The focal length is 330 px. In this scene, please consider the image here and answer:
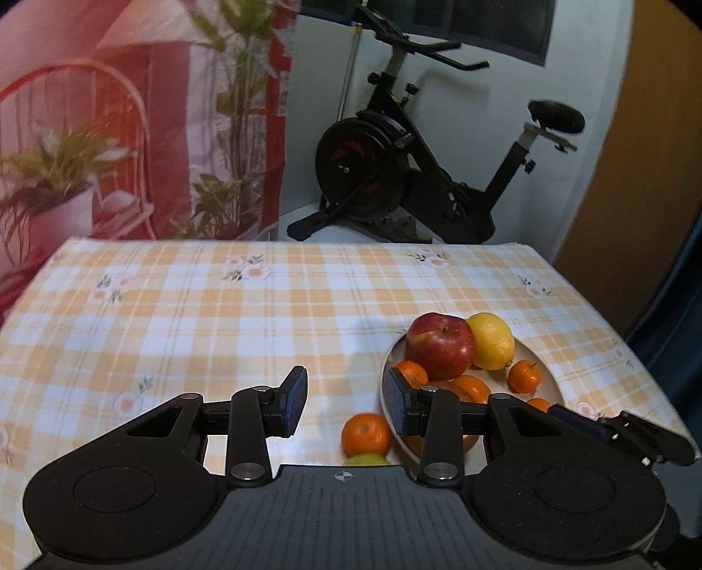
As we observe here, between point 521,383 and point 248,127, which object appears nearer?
point 521,383

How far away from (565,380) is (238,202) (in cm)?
86.6

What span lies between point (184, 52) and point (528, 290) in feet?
2.58

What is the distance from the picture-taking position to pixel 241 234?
935mm

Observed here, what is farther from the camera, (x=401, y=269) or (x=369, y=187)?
(x=369, y=187)

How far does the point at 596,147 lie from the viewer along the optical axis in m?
0.90

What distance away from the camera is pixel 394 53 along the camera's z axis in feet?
3.22

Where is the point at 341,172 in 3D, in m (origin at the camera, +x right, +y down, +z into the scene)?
(-0.010, -0.556, 1.375)

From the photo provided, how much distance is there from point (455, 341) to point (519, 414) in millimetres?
197

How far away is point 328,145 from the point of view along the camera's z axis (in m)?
1.35

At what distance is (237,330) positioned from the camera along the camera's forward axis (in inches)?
12.92

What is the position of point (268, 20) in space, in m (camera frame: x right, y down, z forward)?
(-0.195, -0.717, 0.602)

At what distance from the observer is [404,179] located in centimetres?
123.8

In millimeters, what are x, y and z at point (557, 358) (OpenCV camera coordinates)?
(275, 77, 351)

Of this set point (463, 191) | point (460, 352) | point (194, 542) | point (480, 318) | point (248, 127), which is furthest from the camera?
point (463, 191)

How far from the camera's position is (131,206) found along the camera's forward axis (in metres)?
0.55

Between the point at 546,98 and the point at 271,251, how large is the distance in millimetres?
1256

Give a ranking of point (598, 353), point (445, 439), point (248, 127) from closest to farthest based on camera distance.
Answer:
point (445, 439) < point (598, 353) < point (248, 127)

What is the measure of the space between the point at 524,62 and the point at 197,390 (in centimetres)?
148.8

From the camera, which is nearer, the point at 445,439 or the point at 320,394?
the point at 445,439

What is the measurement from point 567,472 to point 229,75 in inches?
34.04

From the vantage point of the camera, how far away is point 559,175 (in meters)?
1.06

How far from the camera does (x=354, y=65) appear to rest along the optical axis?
1.35 m
